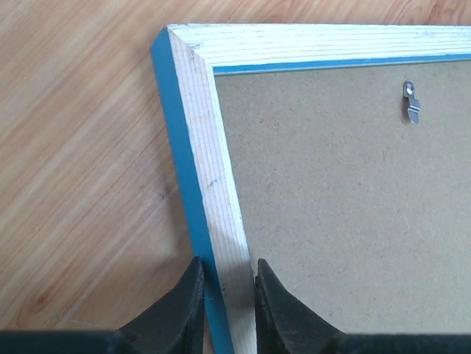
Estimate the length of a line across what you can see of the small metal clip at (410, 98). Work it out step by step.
Physical size ≈ 2.3 cm
Edges: (407, 81), (416, 123)
Size in the image = √((416 − 407)² + (123 − 81)²) = 43 px
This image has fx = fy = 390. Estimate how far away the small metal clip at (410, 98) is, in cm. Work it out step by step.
Distance = focal length × physical size / size in the image = 390 × 2.3 / 43 = 20.9 cm
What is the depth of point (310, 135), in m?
0.17
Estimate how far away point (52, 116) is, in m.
0.13
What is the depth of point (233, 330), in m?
0.14
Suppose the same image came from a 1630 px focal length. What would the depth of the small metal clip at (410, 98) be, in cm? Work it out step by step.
Distance = focal length × physical size / size in the image = 1630 × 2.3 / 43 = 87.2 cm
